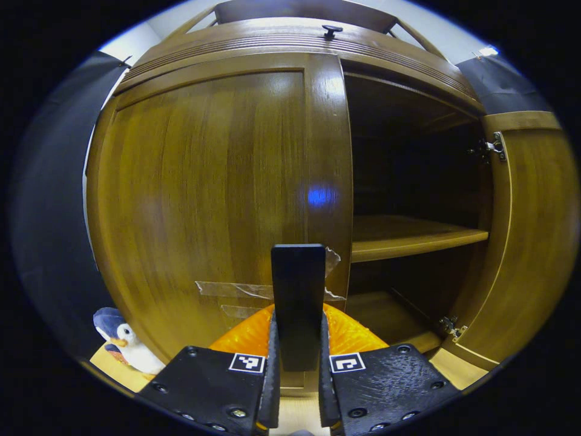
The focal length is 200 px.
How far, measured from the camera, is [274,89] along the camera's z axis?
0.124 meters

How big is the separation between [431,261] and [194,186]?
43.0 cm

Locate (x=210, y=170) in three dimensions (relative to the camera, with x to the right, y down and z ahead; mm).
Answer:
(-60, -40, 132)

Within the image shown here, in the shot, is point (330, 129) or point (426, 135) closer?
point (330, 129)

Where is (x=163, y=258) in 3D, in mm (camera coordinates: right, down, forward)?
(-110, 39, 138)

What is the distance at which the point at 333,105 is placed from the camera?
12.9cm

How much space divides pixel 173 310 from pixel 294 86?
10.07 inches

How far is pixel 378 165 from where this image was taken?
18.33 inches

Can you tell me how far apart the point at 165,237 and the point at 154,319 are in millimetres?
120

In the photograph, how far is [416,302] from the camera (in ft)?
1.137

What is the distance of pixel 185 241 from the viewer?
13.8 centimetres

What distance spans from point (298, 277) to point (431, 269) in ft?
1.183

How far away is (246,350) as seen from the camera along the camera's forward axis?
7.5cm

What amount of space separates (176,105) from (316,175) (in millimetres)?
141

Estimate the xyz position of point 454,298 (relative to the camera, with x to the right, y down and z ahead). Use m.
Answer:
(0.290, 0.164, 0.224)

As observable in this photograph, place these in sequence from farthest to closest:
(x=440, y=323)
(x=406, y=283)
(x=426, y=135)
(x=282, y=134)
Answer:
1. (x=406, y=283)
2. (x=426, y=135)
3. (x=440, y=323)
4. (x=282, y=134)

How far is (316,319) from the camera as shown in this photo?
109mm

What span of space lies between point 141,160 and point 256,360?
18.0 cm

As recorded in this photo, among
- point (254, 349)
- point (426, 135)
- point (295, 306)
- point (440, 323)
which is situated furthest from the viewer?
point (426, 135)

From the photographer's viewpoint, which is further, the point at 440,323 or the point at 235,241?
the point at 440,323

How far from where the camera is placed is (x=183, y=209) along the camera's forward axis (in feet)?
0.441

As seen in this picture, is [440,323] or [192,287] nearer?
[192,287]

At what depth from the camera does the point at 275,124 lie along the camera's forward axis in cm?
13.0
